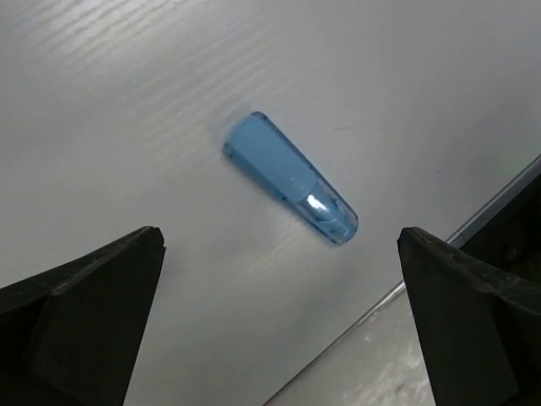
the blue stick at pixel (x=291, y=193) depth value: 214mm.
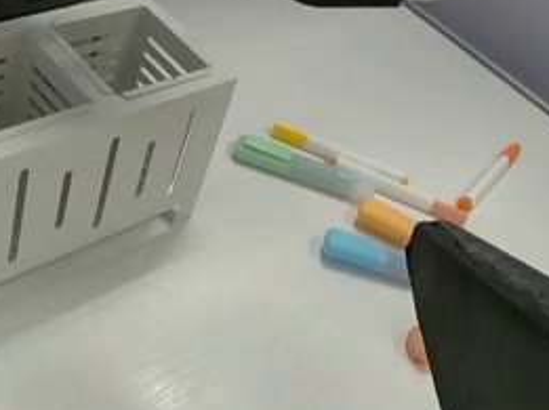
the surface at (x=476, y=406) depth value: 123mm.
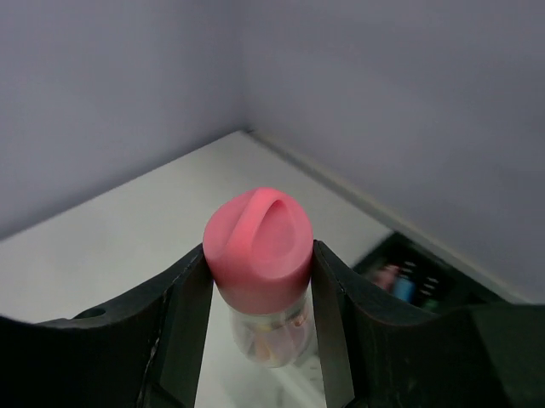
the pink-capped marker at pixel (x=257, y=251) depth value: 121mm.
